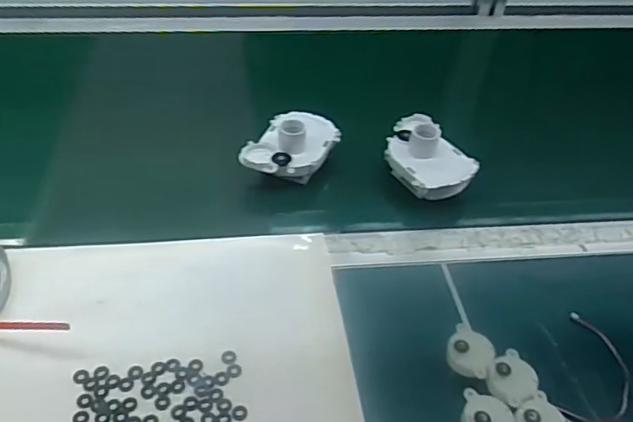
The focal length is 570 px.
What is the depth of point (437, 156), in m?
0.55
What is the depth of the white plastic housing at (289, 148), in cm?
57.8
